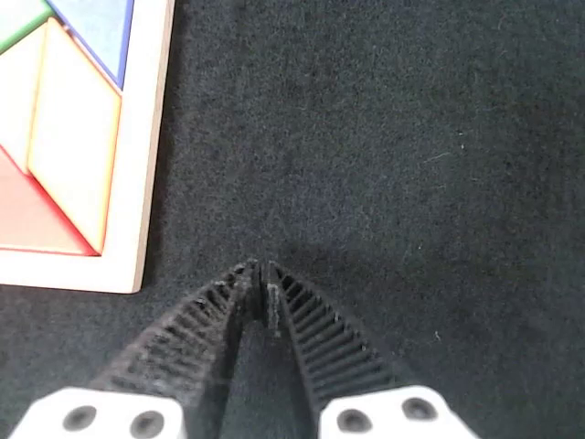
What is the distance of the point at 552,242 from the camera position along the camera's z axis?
0.463 ft

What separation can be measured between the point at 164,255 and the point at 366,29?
102 millimetres

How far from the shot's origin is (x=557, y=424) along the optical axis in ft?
0.448

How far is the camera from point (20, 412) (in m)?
0.129

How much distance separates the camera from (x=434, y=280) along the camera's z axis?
138 millimetres

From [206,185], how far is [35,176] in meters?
0.052

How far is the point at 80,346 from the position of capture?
13.1 cm

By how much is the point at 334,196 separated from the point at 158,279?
6.3cm

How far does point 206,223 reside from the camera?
136 millimetres

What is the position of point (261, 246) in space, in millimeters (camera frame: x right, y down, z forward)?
(-8, 11, 136)

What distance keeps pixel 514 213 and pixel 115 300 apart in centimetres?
13.5

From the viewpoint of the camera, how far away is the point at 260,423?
0.133 metres

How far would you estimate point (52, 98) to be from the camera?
0.133 metres

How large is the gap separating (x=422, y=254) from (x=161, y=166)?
0.092 meters

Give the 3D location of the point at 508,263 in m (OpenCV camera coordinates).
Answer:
(0.074, 0.017, 0.140)

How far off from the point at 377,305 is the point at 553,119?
0.088 meters

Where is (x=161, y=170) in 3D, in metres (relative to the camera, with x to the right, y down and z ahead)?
(-0.041, -0.014, 0.137)

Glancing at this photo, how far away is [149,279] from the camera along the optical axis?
5.29 inches
